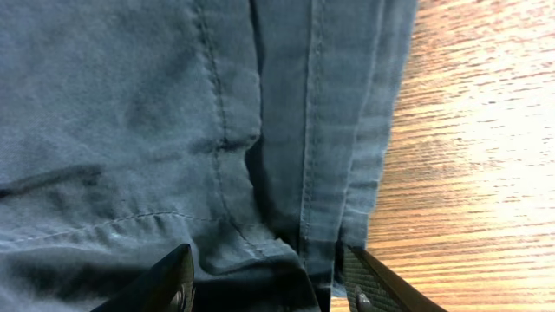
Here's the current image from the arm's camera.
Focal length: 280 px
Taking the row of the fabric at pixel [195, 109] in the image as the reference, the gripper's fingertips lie below it.
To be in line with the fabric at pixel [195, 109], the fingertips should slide 2 cm left.
